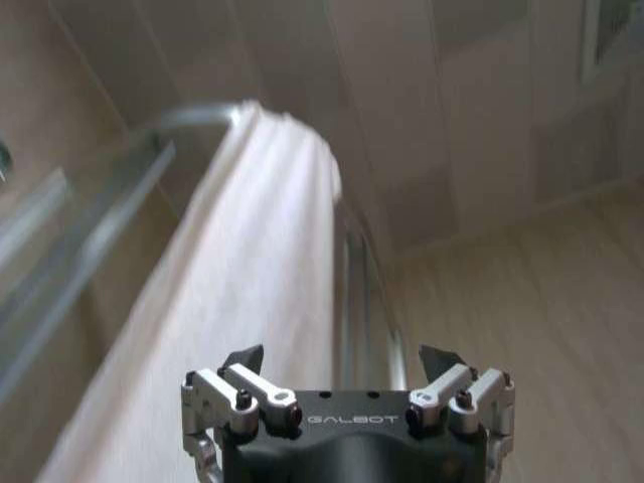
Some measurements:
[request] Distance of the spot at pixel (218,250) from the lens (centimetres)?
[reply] The camera is 53 cm from the spot at pixel (218,250).
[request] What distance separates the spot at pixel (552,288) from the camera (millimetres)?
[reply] Estimated at 1168 mm.
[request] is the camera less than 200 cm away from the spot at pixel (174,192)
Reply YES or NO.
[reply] YES.
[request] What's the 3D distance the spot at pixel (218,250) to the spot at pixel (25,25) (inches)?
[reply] approx 41 in
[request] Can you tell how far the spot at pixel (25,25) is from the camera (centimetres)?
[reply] The camera is 103 cm from the spot at pixel (25,25).
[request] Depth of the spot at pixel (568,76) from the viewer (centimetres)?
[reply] Somewhere near 112 cm.
